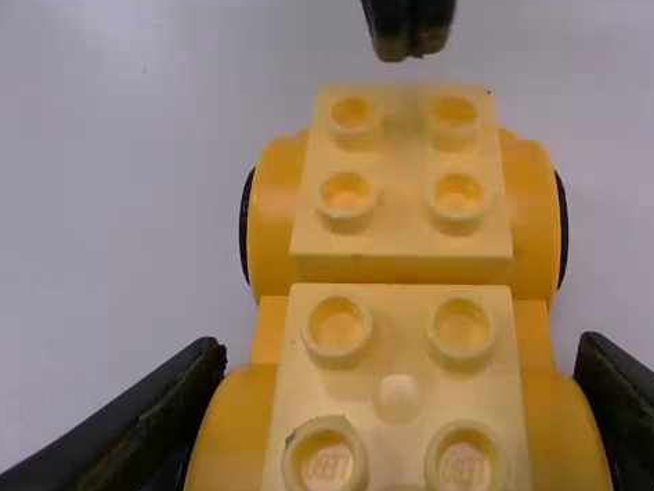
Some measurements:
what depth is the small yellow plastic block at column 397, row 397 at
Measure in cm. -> 7.1
